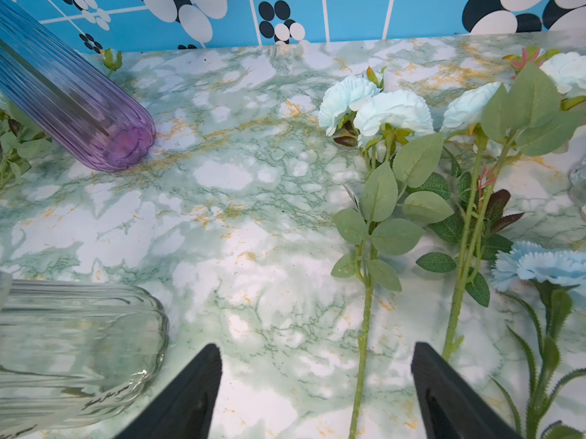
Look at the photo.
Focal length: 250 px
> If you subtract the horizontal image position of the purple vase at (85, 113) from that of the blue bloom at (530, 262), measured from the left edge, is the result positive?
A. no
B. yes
B
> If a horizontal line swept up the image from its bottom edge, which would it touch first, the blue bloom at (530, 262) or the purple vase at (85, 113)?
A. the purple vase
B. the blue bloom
B
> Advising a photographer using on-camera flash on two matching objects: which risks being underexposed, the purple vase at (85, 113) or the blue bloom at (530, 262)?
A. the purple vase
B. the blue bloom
A
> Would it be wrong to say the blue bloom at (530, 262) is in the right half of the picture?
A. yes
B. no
B
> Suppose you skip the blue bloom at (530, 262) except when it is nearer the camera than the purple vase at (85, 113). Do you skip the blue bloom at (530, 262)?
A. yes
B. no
B
